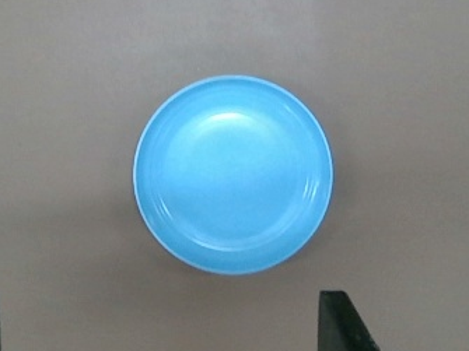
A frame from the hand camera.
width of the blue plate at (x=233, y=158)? Around 19 cm
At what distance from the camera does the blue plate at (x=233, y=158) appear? Around 55 cm
